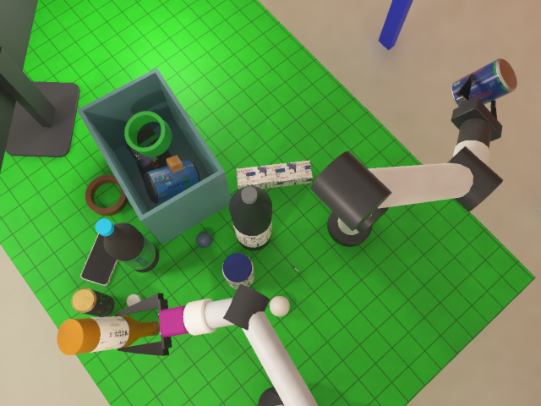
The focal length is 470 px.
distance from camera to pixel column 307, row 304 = 113.4 cm
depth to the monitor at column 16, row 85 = 108.2 cm
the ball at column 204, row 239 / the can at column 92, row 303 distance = 28.5 cm
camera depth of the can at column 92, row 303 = 100.1 cm
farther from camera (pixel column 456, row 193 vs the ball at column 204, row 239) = The ball at column 204, row 239
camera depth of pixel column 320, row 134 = 126.9 cm
